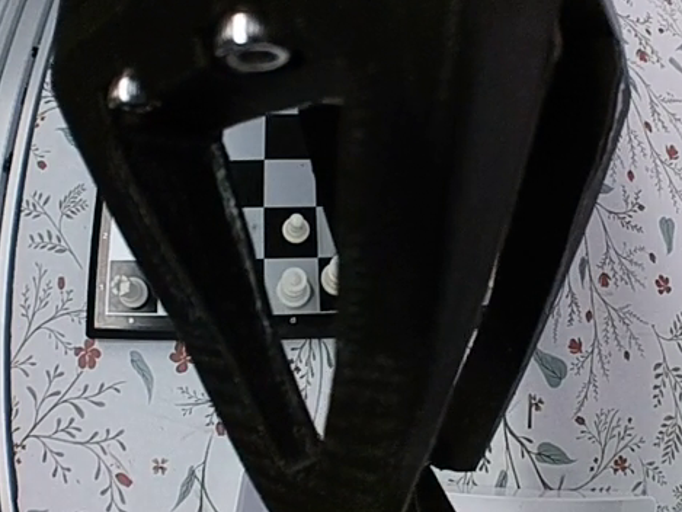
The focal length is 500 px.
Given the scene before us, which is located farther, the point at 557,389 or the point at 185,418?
the point at 557,389

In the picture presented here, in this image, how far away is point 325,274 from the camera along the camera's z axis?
283mm

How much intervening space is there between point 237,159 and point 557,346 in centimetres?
24.3

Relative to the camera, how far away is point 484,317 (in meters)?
0.078

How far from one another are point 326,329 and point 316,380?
3.4cm

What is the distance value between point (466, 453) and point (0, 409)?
0.306 meters

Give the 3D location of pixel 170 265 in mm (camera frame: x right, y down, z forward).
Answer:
(-21, 1, 59)

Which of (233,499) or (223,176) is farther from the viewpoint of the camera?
(233,499)

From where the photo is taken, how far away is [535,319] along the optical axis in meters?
0.075

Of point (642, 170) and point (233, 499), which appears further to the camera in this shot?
point (642, 170)

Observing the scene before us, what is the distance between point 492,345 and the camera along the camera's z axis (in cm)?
7.8

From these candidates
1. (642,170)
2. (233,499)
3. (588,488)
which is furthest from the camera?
(642,170)

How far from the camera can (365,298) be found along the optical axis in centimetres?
4.3

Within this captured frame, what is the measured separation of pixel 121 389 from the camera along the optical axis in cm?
27.4

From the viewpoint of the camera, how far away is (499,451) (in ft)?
0.948

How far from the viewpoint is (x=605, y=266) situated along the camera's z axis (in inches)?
12.94

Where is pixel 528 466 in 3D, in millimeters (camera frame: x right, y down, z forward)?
(120, 138, 288)

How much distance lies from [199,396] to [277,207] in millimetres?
122

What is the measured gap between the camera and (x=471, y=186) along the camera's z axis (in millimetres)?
36

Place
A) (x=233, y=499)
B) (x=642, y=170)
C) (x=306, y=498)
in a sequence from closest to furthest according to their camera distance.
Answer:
(x=306, y=498), (x=233, y=499), (x=642, y=170)

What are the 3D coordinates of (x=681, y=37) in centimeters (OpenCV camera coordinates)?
(36.7, -23.1, 40.9)

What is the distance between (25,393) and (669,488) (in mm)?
456

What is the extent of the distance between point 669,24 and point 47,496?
2.268ft
